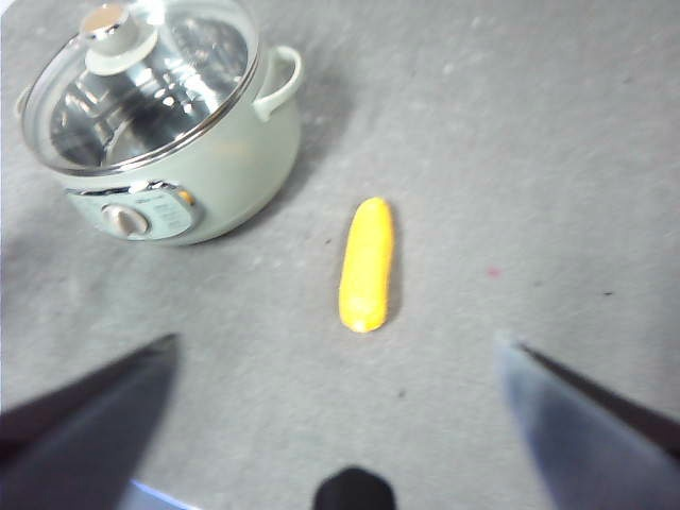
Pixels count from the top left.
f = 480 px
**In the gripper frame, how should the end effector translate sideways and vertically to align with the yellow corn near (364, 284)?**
Go 1.5 centimetres to the right and 9.9 centimetres down.

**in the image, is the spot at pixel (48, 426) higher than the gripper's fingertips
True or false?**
False.

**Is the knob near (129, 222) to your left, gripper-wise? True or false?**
true

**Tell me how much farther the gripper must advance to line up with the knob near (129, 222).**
29.2 centimetres or so.

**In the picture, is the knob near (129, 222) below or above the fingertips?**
The knob near (129, 222) appears above the fingertips in the picture.

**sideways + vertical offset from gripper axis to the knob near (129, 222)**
To line the gripper up with the knob near (129, 222) in its own frame, it should move 19.4 centimetres to the left and 5.6 centimetres down.

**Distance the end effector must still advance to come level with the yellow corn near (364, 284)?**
About 25.4 centimetres.

